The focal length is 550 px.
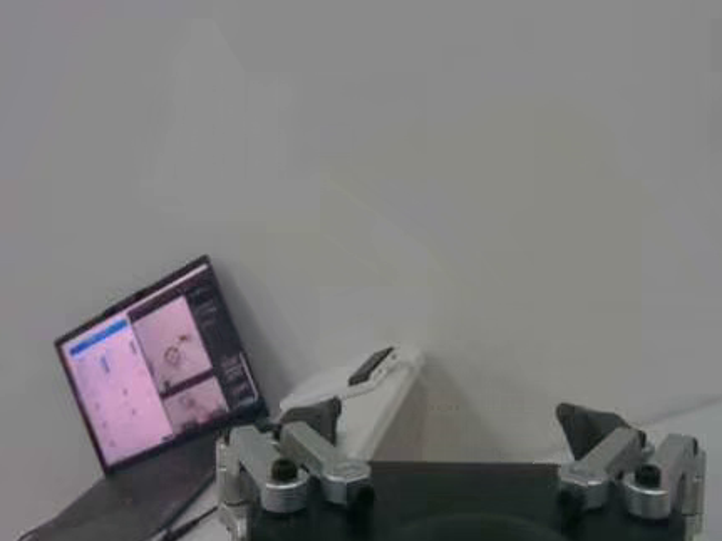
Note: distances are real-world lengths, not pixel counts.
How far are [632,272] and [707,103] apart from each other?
0.203m

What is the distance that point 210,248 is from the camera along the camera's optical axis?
871 mm

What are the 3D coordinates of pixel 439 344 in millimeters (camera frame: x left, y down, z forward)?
(-109, 101, 751)

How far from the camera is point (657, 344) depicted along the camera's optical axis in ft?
2.076

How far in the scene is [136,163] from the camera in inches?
35.20

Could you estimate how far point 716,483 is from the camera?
0.504 meters

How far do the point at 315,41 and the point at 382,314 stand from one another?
14.65 inches

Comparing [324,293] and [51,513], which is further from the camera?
[51,513]

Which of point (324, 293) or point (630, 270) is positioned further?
point (324, 293)

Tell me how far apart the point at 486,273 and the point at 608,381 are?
0.206 m

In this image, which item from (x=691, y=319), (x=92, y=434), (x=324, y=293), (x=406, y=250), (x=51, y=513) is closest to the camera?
(x=691, y=319)

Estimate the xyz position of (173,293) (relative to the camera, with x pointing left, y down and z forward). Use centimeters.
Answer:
(28.8, 3.7, 89.8)

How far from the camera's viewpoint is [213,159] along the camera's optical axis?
0.837 metres

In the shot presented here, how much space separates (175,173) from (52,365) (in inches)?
18.36

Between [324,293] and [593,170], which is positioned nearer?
[593,170]

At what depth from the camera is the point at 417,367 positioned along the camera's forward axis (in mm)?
729

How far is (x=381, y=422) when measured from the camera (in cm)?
60.0

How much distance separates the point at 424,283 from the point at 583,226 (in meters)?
0.219

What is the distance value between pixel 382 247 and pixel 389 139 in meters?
0.142

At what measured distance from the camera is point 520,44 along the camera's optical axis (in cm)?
63.1

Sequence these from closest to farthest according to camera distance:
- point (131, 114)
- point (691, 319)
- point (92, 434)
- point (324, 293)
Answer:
point (691, 319) < point (324, 293) < point (131, 114) < point (92, 434)

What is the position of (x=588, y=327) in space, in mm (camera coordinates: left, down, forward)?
(-286, 71, 663)

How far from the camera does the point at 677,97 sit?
0.574 m
